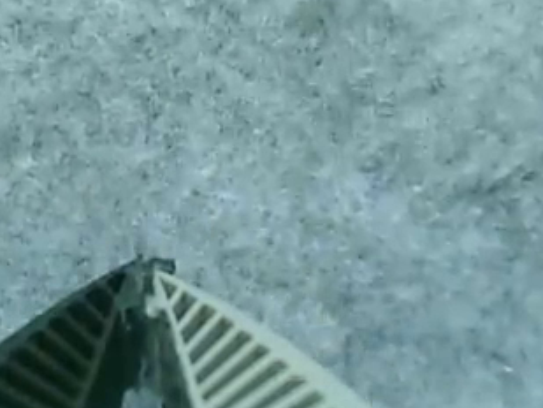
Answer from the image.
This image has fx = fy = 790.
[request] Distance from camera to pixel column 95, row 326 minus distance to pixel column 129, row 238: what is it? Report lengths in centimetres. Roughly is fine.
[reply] -2 cm
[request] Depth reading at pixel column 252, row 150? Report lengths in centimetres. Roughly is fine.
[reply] 14 cm
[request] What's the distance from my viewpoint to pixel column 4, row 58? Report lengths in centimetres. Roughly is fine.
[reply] 14 cm
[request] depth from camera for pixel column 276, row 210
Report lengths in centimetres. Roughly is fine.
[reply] 14 cm
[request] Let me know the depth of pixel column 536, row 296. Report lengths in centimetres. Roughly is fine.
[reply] 14 cm
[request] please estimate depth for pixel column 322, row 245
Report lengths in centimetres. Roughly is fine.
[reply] 14 cm
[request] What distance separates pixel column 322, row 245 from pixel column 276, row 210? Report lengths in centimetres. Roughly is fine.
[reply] 1 cm
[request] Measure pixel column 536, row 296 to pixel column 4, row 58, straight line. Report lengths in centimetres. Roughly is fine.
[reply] 10 cm
